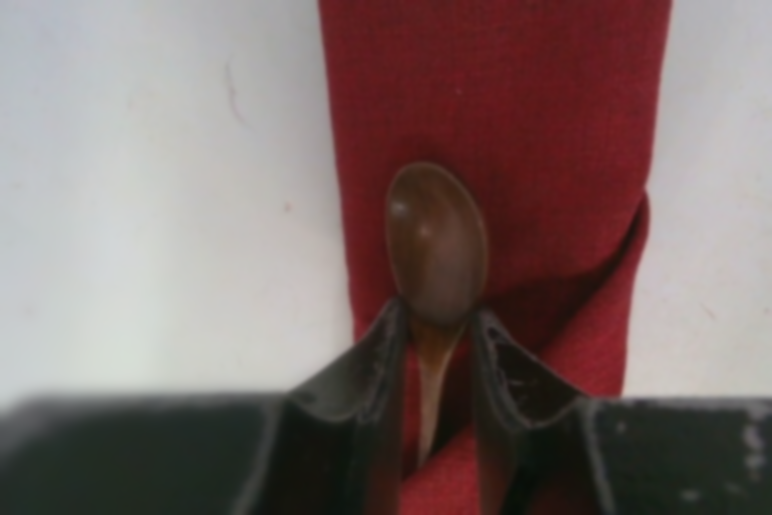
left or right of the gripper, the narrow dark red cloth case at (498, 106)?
Right for the narrow dark red cloth case at (498, 106).
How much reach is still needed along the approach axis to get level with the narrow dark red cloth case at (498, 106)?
Something like 2.4cm.
